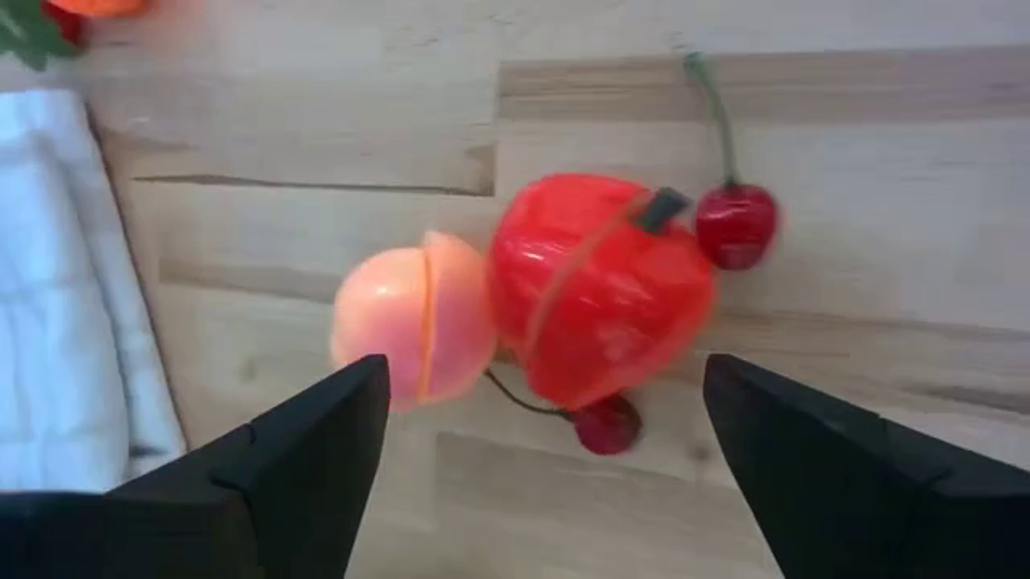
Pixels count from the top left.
Input: Would a 50 mm slot accommodate the red fruit at (737, 214) widthwise? Yes or no?
Output: Yes.
Input: Please tell me the depth of the dark stem at (696, 58) as seen from the camera. Measure in mm.
Output: 153 mm.
